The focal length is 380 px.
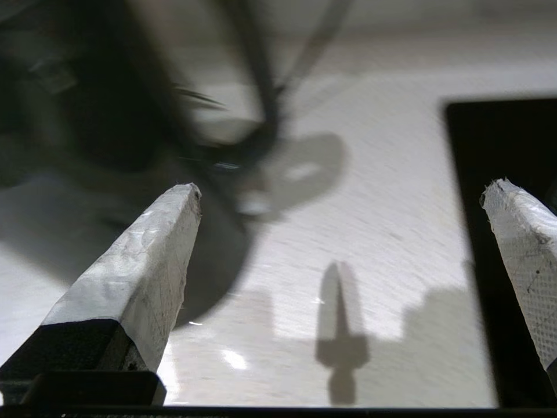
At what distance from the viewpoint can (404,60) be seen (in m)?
0.408

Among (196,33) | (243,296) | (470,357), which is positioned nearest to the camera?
(470,357)

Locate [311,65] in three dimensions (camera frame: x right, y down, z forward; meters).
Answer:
(0.038, -0.161, 0.425)

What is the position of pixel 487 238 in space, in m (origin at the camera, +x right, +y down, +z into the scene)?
(0.172, 0.024, 0.297)

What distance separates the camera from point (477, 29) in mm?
374

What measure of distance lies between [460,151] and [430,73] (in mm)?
117

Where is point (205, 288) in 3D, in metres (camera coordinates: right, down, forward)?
(-0.057, 0.063, 0.303)

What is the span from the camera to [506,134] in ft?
1.165

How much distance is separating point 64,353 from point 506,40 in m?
0.461

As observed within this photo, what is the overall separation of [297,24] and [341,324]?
0.991 ft

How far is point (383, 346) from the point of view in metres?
0.268

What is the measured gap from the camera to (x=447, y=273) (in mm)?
289

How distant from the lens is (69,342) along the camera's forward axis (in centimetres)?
7.7

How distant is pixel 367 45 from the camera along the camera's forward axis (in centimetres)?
40.1

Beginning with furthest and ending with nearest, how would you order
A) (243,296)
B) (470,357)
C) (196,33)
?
(196,33), (243,296), (470,357)

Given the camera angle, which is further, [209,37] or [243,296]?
[209,37]

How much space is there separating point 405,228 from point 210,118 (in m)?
0.253

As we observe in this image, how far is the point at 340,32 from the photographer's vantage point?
394 mm

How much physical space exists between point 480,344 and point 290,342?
137mm

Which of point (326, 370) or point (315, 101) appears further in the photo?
point (315, 101)

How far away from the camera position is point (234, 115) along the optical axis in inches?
17.36

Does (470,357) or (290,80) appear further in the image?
(290,80)

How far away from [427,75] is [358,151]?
13.4cm
